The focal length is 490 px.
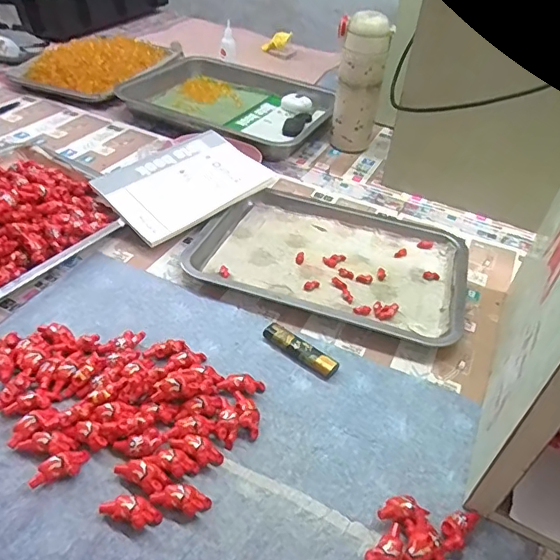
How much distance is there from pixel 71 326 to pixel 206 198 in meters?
0.230

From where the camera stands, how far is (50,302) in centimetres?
51.0

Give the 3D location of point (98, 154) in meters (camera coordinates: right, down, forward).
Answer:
(-0.279, -0.194, 0.755)

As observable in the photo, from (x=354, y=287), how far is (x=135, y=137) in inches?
18.80

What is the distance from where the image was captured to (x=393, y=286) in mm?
569

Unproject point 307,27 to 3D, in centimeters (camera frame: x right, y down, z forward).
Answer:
(12.8, -118.7, 231.0)

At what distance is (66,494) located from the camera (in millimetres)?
363

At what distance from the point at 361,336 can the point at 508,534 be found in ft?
0.690

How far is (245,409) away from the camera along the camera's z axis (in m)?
0.413

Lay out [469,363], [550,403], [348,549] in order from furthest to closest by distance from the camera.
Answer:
[469,363]
[348,549]
[550,403]

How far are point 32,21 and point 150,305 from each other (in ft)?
2.905

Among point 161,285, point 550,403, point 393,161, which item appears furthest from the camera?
point 393,161

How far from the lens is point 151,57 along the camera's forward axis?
0.999 meters

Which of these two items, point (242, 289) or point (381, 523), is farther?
point (242, 289)

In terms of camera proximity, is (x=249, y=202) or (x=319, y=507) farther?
(x=249, y=202)

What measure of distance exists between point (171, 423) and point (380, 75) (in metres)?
0.588

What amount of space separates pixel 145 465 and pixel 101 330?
0.165 m

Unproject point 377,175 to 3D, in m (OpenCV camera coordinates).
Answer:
(0.153, -0.163, 0.768)

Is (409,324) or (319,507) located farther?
(409,324)

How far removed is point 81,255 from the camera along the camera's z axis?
56.4 centimetres

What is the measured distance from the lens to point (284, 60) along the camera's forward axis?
3.759 ft

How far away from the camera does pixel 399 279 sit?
1.896 ft

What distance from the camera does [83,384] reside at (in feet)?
1.388
